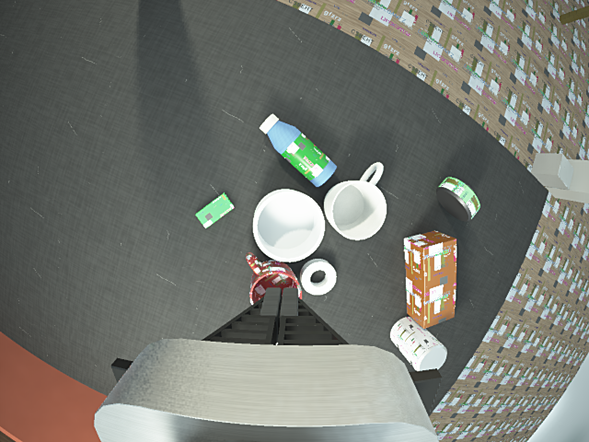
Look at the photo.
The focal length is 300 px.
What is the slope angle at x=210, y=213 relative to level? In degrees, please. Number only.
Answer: 0
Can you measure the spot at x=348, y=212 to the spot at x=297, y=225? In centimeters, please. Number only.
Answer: 8.9
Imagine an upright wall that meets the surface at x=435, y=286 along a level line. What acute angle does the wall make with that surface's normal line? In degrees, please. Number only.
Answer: 0
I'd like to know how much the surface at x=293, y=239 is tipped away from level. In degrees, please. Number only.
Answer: 0
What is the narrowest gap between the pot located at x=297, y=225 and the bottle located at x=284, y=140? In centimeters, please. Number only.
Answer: 2.1
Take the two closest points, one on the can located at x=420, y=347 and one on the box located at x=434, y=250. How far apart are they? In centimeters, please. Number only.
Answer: 0.7
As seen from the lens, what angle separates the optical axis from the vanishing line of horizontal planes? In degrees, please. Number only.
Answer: 77
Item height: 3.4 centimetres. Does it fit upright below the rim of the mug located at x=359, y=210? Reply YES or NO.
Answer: YES
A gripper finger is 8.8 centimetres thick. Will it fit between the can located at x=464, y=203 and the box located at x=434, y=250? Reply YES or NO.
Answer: NO
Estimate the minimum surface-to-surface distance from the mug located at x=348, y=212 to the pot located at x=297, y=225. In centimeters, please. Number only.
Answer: 0.8
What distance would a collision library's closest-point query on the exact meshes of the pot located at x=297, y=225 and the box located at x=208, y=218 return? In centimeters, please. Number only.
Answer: 3.4
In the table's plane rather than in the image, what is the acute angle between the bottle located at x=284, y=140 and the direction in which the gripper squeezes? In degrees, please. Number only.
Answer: 42
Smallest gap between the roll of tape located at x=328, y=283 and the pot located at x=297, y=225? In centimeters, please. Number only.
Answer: 3.0
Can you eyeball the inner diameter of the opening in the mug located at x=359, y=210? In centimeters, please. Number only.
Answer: 8.3
